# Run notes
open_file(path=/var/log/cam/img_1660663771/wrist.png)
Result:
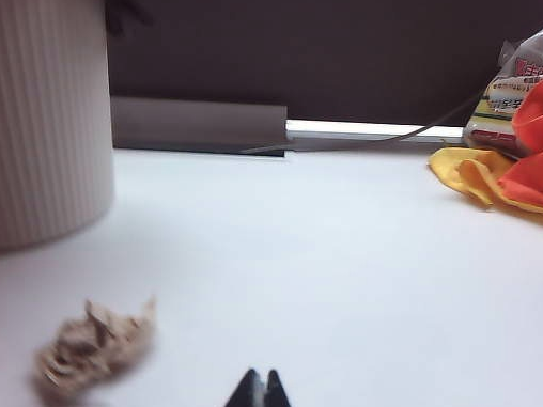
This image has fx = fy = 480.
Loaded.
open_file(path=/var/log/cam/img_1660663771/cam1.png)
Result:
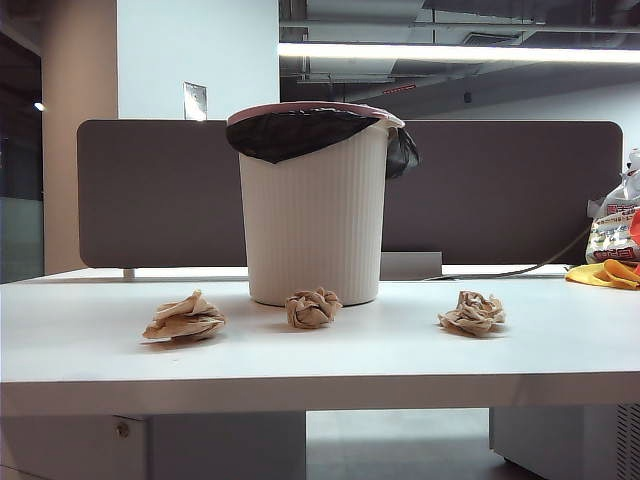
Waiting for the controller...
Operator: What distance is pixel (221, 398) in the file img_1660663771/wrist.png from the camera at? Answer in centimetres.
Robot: Around 31.7 centimeters
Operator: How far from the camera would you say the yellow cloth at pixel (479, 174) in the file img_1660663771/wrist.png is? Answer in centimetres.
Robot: Around 59.0 centimeters
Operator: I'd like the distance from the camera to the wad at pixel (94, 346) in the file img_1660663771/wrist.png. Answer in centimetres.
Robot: Around 33.5 centimeters
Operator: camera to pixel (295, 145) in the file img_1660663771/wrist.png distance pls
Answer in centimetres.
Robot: Around 77.0 centimeters
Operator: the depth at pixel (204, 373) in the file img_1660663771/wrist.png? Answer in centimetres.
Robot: Around 33.7 centimeters
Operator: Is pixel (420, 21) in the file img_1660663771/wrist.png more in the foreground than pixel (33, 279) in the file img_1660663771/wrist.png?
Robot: No
